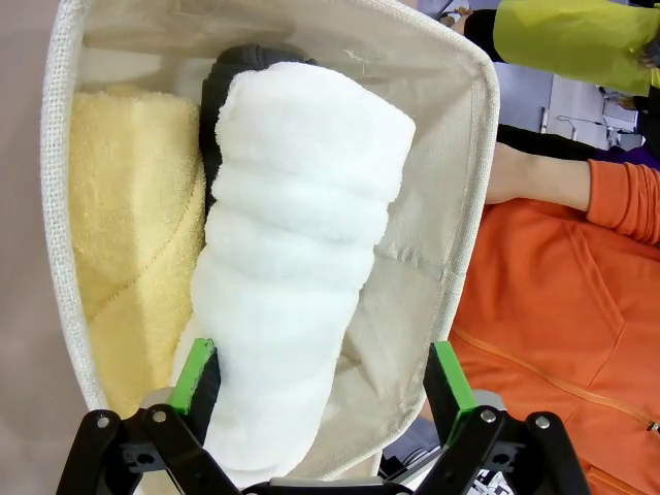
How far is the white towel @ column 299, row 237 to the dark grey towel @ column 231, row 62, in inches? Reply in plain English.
The distance of the white towel @ column 299, row 237 from the dark grey towel @ column 231, row 62 is about 4.4 inches.
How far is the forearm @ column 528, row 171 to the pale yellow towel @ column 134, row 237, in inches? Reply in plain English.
The distance of the forearm @ column 528, row 171 from the pale yellow towel @ column 134, row 237 is about 19.1 inches.
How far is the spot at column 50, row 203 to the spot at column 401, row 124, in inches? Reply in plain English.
The distance of the spot at column 50, row 203 from the spot at column 401, row 124 is about 5.1 inches.
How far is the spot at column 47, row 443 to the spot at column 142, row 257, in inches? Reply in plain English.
The distance of the spot at column 47, row 443 from the spot at column 142, row 257 is about 8.6 inches.
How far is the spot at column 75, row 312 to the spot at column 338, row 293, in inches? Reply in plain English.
The distance of the spot at column 75, row 312 from the spot at column 338, row 293 is about 4.1 inches.
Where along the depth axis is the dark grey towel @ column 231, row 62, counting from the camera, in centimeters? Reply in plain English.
From the viewpoint of this photo, the dark grey towel @ column 231, row 62 is 17.8 centimeters away.
